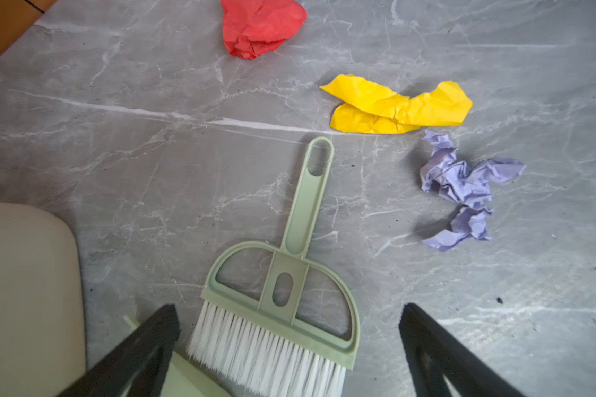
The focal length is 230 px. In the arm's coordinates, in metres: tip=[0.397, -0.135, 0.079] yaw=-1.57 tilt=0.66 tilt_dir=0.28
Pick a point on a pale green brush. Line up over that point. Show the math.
Pale green brush: pixel (281, 297)
Going straight down, the gripper lands at: (308, 281)
Error right in the image ≈ -0.020 m
Error up in the image ≈ -0.011 m
Image right, in the arm's axes = (cos(yaw), sin(yaw)) = (cos(-1.57), sin(-1.57)) = (0.001, -1.000)
Image up, in the arm's axes = (-sin(yaw), cos(yaw)) = (1.000, 0.001)
Move = error right × image right + error up × image up = -0.020 × (0.001, -1.000) + (-0.011) × (1.000, 0.001) = (-0.011, 0.020) m
New position = tip + move = (0.397, -0.135) + (-0.011, 0.020) = (0.386, -0.115) m
Length of the move = √((-0.011)² + 0.020²) = 0.023 m
Lined up to begin with (within 0.02 m)? 0.023 ≥ 0.02, so no
